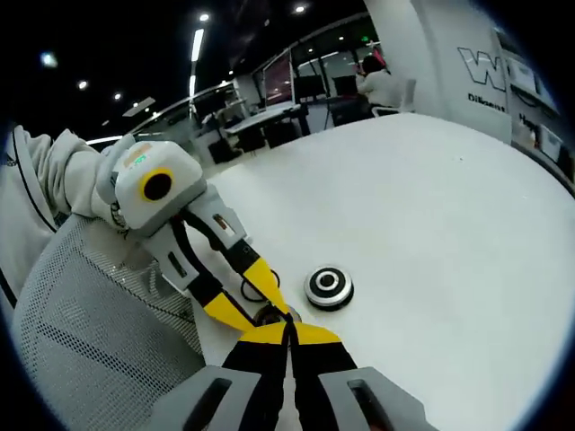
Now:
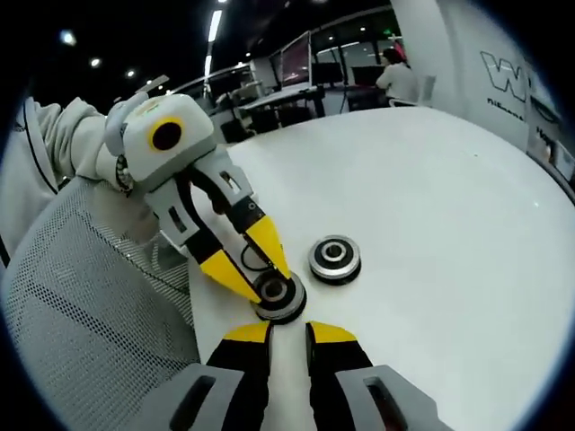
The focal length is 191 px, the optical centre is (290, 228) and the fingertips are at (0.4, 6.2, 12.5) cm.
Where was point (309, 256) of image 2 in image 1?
[305, 286]
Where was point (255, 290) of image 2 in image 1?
[256, 325]
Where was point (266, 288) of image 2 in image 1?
[266, 321]
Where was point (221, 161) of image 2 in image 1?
[213, 203]
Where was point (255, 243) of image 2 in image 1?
[254, 283]
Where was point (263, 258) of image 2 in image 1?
[261, 296]
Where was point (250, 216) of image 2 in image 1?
[245, 259]
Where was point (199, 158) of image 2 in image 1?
[191, 201]
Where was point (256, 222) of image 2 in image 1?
[252, 264]
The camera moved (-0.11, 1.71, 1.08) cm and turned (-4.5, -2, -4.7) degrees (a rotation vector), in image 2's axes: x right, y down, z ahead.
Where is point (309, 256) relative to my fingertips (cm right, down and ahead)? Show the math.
Match in image 1: (305, 286)
Lens distortion: too large to triangulate
Depth by eye ≈ 15.3 cm
Right of the camera = (x - centre x) × depth / focal length = (309 - 290) × 15.3 / 191 = 1.5 cm
Down from the camera = (y - centre y) × depth / focal length = (256 - 228) × 15.3 / 191 = 2.2 cm
Offset = (right, down, depth) - fingertips = (1.5, 2.2, 15.3) - (0.4, 6.2, 12.5) = (1.1, -4.0, 2.8) cm
If I closed now, would that point be between the fingertips? no
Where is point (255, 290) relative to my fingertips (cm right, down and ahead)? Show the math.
Match in image 1: (256, 325)
Lens distortion: too large to triangulate
Depth by eye ≈ 13.3 cm
Right of the camera ≈ -2.5 cm
Down from the camera ≈ 4.5 cm
Offset = (right, down, depth) - fingertips = (-2.5, 4.5, 13.3) - (0.4, 6.2, 12.5) = (-2.9, -1.7, 0.8) cm
If I closed now, would that point be between the fingertips? maybe
